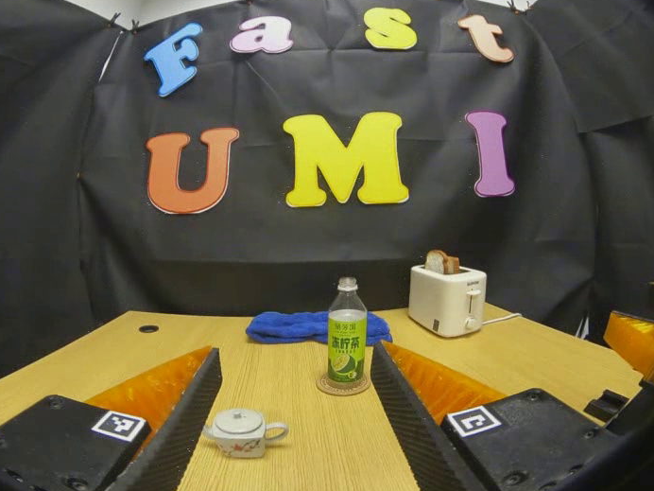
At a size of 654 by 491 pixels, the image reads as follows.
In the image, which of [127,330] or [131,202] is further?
[131,202]

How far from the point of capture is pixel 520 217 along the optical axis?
799mm

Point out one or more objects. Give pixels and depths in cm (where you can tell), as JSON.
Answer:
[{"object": "wooden table", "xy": [301, 466]}, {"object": "white toaster", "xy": [447, 299], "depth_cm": 60.0}, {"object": "round coaster", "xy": [335, 390], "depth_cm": 43.4}, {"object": "small white teapot", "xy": [245, 432], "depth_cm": 24.1}, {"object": "folded blue towel", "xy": [301, 325], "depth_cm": 66.2}, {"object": "green label", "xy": [346, 332], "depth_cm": 42.1}]

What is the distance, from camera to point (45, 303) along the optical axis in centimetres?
59.6

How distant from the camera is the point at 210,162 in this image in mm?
813

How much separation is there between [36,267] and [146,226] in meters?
0.401

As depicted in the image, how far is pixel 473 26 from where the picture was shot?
0.774m

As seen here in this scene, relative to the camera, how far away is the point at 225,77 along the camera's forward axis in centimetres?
82.9

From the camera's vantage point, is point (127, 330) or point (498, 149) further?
point (498, 149)

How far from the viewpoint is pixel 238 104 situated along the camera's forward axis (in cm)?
82.4

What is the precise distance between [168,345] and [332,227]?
52.7 cm

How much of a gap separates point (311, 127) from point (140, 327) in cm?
78.3

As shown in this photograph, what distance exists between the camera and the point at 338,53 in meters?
0.811

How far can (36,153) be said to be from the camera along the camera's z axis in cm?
56.0

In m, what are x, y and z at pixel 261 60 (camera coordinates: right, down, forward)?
(-0.202, -0.703, 0.816)

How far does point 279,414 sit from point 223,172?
2.363 ft

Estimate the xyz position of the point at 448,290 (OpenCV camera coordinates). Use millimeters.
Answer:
(258, 110, 597)
